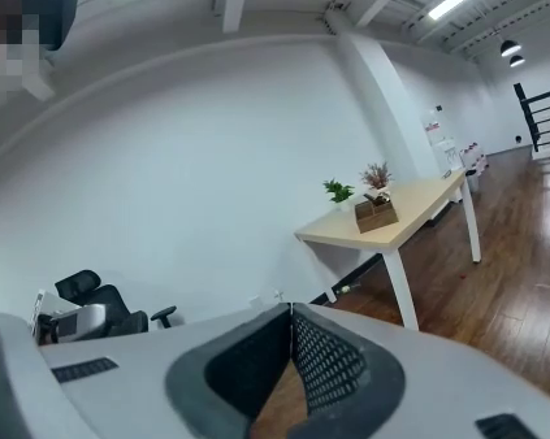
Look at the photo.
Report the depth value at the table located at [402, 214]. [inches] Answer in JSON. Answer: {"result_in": 33.4}
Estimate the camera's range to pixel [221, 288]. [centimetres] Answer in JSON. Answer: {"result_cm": 147.7}
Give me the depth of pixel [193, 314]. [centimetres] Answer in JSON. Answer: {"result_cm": 141.3}
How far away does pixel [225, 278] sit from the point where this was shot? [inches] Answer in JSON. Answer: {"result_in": 58.6}
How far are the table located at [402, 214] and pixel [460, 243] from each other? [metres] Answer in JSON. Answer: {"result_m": 1.190}
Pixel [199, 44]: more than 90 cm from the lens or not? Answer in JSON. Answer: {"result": true}
